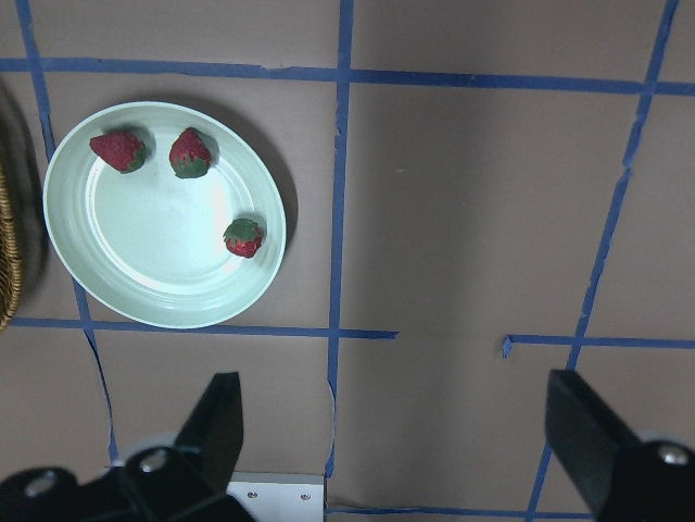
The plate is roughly 193 mm across.
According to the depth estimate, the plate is 438 mm from the camera.
